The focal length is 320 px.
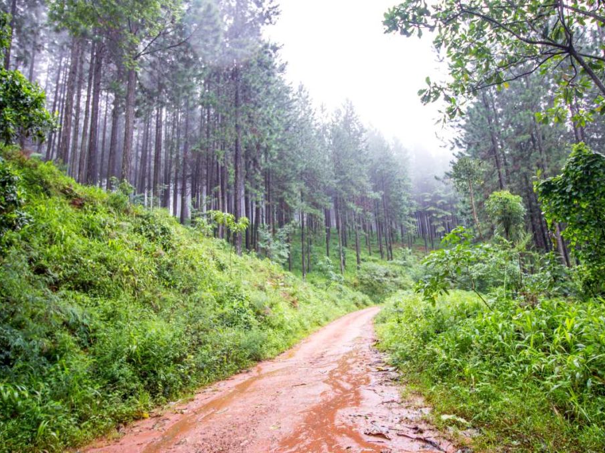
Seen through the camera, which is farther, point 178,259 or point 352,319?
point 352,319

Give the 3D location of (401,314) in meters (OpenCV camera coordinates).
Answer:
(3.31, 2.93, 10.85)

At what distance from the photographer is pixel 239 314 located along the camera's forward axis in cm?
997

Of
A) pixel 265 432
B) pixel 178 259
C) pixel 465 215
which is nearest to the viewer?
pixel 265 432

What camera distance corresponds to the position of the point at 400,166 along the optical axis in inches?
1894

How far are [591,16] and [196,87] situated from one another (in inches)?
718

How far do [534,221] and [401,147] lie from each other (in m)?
42.1

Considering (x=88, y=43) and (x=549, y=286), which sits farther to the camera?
(x=88, y=43)

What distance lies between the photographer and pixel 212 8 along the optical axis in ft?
52.3

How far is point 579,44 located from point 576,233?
62.0ft

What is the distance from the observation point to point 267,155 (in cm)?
2310

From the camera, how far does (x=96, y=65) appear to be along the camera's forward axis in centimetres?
1770

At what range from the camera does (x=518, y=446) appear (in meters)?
2.90

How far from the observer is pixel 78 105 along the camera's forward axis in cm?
2224

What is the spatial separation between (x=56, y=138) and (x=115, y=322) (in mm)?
32650

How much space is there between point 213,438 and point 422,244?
54705mm

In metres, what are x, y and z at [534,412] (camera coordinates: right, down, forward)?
(2.35, 1.89, 3.31)

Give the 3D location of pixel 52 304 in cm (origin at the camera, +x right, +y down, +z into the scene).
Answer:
(-449, 140, 575)

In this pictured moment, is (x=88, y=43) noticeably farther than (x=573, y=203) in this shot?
Yes

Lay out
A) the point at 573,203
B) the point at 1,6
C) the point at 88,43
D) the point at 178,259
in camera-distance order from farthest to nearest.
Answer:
the point at 88,43, the point at 1,6, the point at 178,259, the point at 573,203

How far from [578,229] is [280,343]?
7.59 m

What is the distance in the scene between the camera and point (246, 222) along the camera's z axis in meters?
16.1

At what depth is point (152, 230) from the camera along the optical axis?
1150 cm
